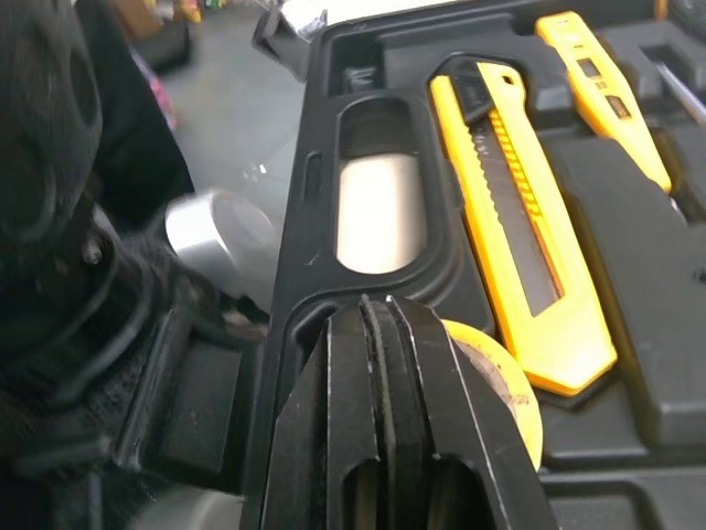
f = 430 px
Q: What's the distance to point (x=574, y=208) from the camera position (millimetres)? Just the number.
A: 121
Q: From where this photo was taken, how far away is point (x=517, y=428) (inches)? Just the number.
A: 2.5
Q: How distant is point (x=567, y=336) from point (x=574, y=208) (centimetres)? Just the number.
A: 4.1
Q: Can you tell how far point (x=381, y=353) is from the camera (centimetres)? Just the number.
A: 7.1
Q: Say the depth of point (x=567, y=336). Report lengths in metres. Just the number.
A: 0.100
